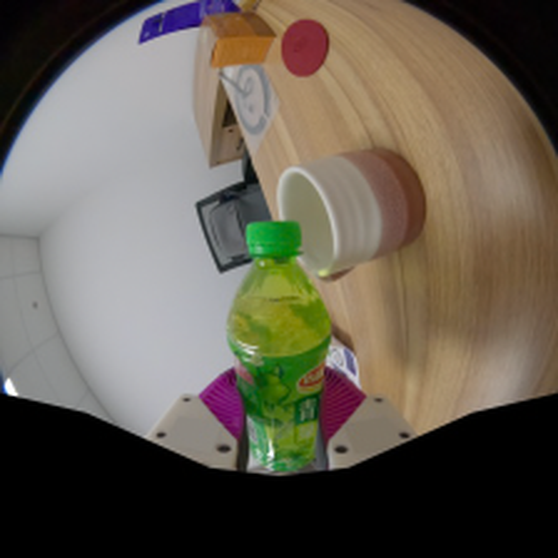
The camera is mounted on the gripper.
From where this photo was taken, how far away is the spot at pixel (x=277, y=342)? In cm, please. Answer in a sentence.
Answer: The distance between the lens and the spot at pixel (x=277, y=342) is 8.9 centimeters.
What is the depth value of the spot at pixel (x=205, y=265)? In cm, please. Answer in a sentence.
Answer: The spot at pixel (x=205, y=265) sits 140.8 centimeters from the camera.
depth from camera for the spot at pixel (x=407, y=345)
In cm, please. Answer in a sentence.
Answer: Along the camera's viewing axis, the spot at pixel (x=407, y=345) is 19.8 centimeters out.
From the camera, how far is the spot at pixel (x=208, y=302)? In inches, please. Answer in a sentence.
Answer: In this image, the depth of the spot at pixel (x=208, y=302) is roughly 56.9 inches.
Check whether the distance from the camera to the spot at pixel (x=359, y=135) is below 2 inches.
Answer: no
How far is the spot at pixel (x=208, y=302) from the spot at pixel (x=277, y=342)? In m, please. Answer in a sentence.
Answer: Going straight from the spot at pixel (x=208, y=302) to the spot at pixel (x=277, y=342) covers 1.454 meters.
